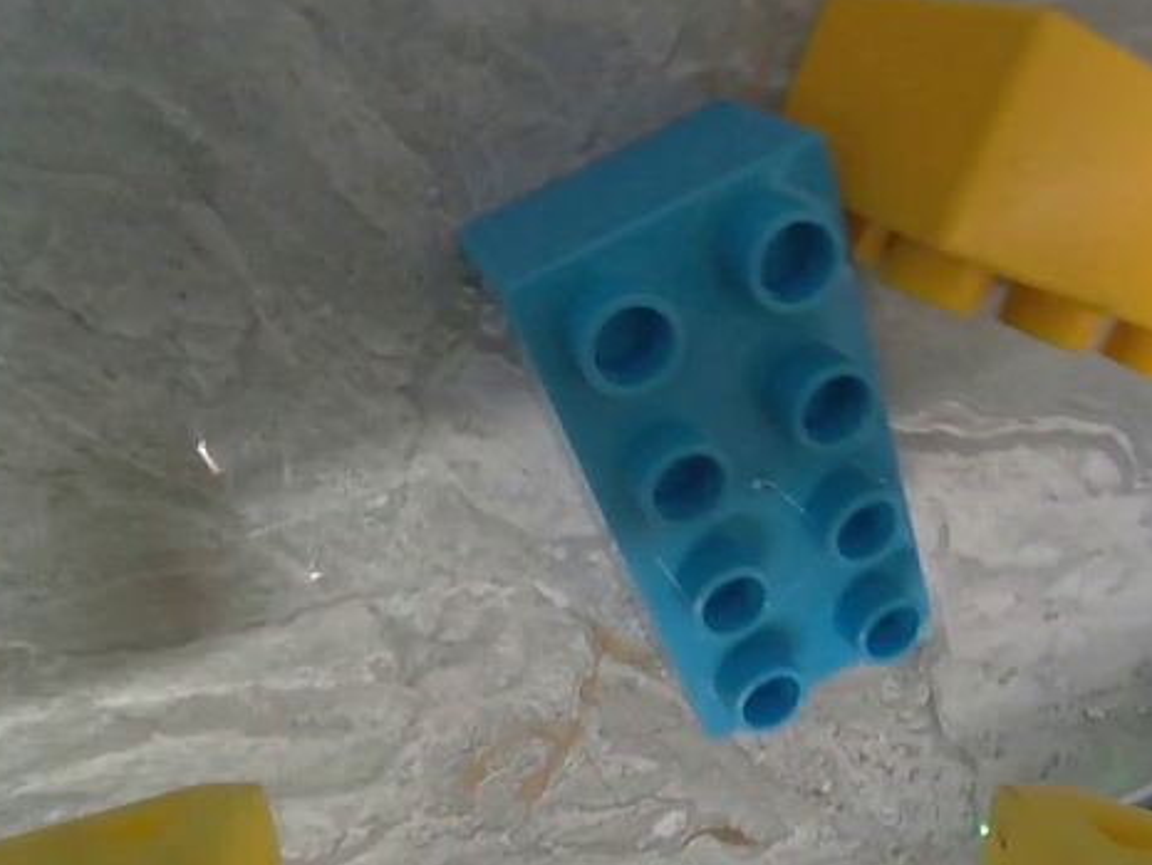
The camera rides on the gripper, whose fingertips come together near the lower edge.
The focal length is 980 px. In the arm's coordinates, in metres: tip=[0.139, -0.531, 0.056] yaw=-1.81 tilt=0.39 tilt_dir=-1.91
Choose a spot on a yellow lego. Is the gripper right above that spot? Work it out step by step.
Yellow lego: pixel (1073, 172)
Where the gripper would land: (520, 629)
Offset right in the image ≈ 0.040 m
Offset up in the image ≈ 0.058 m
Image right, in the arm's axes = (cos(yaw), sin(yaw)) = (cos(-1.81), sin(-1.81)) = (-0.237, -0.972)
Image up, in the arm's axes = (-sin(yaw), cos(yaw)) = (0.972, -0.237)
Move = offset right * image right + offset up * image up = 0.040 * (-0.237, -0.972) + 0.058 * (0.972, -0.237) = (0.047, -0.053) m
Target = tip + move = (0.139, -0.531) + (0.047, -0.053) = (0.186, -0.584) m
Distance to move = sqrt(0.047^2 + (-0.053)^2) = 0.071 m
Lined up (within 0.02 m)? 0.071 >= 0.02, so no
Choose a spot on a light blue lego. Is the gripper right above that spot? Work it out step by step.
Light blue lego: pixel (727, 444)
Where the gripper would land: (520, 629)
Offset right in the image ≈ 0.017 m
Offset up in the image ≈ 0.032 m
Image right, in the arm's axes = (cos(yaw), sin(yaw)) = (cos(-1.81), sin(-1.81)) = (-0.237, -0.972)
Image up, in the arm's axes = (-sin(yaw), cos(yaw)) = (0.972, -0.237)
Move = offset right * image right + offset up * image up = 0.017 * (-0.237, -0.972) + 0.032 * (0.972, -0.237) = (0.027, -0.024) m
Target = tip + move = (0.139, -0.531) + (0.027, -0.024) = (0.166, -0.555) m
Distance to move = sqrt(0.027^2 + (-0.024)^2) = 0.036 m
Lined up (within 0.02 m)? 0.036 >= 0.02, so no
